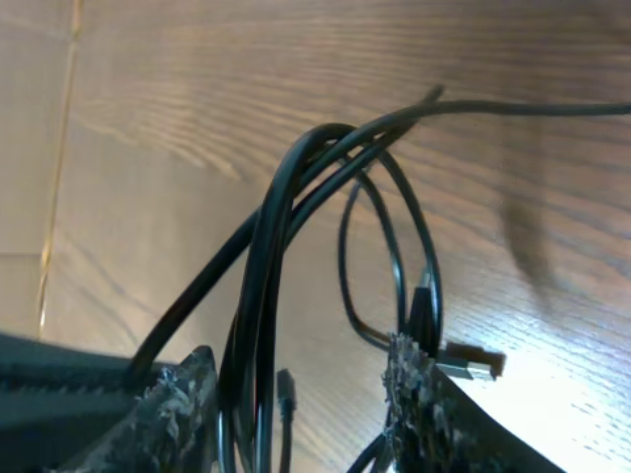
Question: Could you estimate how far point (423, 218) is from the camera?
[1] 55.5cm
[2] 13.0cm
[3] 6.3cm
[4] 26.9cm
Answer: [4] 26.9cm

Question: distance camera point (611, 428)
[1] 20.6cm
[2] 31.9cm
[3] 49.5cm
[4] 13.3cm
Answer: [1] 20.6cm

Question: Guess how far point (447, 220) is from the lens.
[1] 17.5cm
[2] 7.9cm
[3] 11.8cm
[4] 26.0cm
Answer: [4] 26.0cm

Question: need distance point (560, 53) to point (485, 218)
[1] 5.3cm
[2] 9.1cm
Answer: [2] 9.1cm

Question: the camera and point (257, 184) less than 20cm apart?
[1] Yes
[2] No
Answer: [2] No

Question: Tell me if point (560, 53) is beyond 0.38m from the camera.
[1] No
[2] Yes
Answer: [1] No

